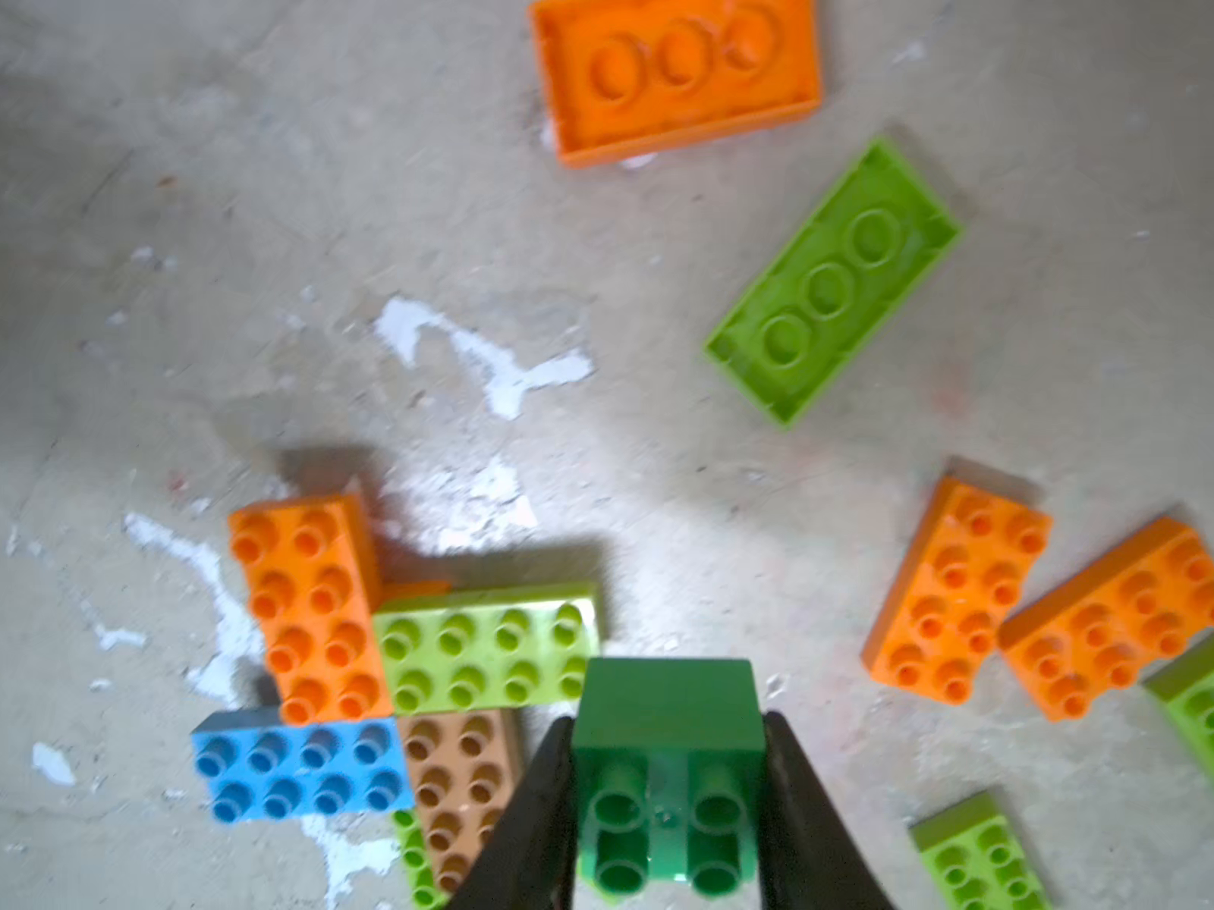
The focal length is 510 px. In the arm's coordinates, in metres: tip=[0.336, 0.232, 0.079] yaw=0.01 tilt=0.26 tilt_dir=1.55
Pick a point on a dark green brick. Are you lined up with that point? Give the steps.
Dark green brick: at (664, 757)
Spot straight below the gripper: (664, 744)
Gap right in the image ≈ -0.001 m
Gap up in the image ≈ 0.008 m (measured in the arm's xy plane; from this camera angle, the point appears below the landing spot)
Image right, in the arm's axes = (cos(yaw), sin(yaw)) = (cos(0.01), sin(0.01)) = (1.000, 0.010)
Image up, in the arm's axes = (-sin(yaw), cos(yaw)) = (-0.010, 1.000)
Move = gap right × image right + gap up × image up = -0.001 × (1.000, 0.010) + 0.008 × (-0.010, 1.000) = (-0.001, 0.008) m
Goal = tip + move = (0.336, 0.232) + (-0.001, 0.008) = (0.335, 0.240) m
Length of the move = √((-0.001)² + 0.008²) = 0.008 m
Lined up (within 0.02 m)? 0.008 < 0.02, so yes
